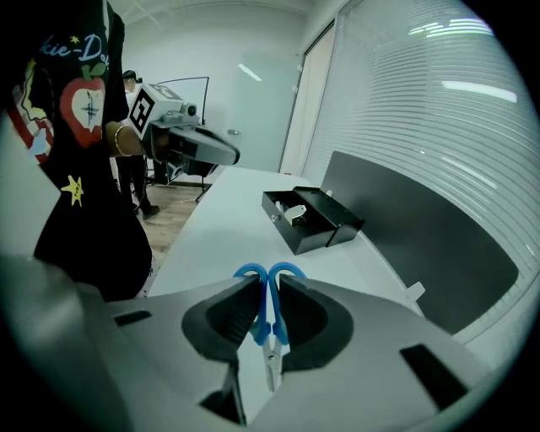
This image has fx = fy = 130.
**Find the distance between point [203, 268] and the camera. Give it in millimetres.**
217 millimetres

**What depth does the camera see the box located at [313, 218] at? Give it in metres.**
0.392 metres

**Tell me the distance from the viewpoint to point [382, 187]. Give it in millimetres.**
331 millimetres

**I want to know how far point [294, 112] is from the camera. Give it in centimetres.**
147.7 centimetres

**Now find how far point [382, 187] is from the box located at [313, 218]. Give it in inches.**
10.2 inches

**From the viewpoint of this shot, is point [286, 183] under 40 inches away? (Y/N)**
Y

